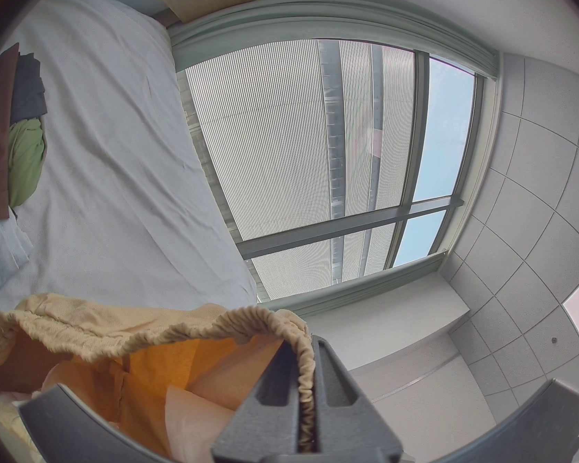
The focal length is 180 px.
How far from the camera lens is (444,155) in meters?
1.379

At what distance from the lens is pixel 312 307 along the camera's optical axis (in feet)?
6.353

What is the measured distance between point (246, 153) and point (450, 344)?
3459 millimetres

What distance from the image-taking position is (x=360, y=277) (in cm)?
194.3

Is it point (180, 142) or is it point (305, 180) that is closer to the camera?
point (180, 142)

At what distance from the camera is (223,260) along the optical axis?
99.0cm

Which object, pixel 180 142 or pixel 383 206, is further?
pixel 383 206

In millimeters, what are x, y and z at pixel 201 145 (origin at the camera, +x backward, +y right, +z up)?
(-1026, -561, 549)

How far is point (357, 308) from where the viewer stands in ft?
6.730

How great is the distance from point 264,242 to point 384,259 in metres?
1.489

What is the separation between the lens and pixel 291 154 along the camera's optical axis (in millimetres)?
1193

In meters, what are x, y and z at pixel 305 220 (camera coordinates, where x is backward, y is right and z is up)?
(-1.551, 0.133, 0.099)

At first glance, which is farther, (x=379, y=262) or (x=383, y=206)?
(x=379, y=262)

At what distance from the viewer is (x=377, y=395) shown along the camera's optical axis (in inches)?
59.97

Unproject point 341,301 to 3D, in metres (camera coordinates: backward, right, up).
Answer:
(-1.992, 0.620, -0.831)

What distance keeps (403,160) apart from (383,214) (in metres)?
0.541

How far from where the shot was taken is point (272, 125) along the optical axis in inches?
41.52

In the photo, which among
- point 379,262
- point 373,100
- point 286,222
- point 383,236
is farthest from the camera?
point 379,262

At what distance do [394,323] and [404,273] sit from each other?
25.27 inches

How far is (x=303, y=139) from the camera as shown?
3.762 feet

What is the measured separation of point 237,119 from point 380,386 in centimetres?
308.6

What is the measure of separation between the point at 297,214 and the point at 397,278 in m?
1.606

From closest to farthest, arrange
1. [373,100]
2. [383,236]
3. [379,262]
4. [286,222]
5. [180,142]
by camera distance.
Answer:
[180,142]
[373,100]
[286,222]
[383,236]
[379,262]
